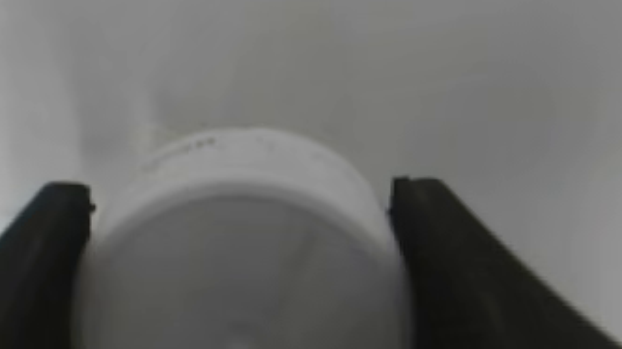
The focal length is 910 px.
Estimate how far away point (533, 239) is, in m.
0.126
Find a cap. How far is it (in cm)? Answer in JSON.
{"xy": [243, 333], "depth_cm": 10.2}
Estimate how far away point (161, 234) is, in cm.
10.1
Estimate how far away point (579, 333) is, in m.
0.084
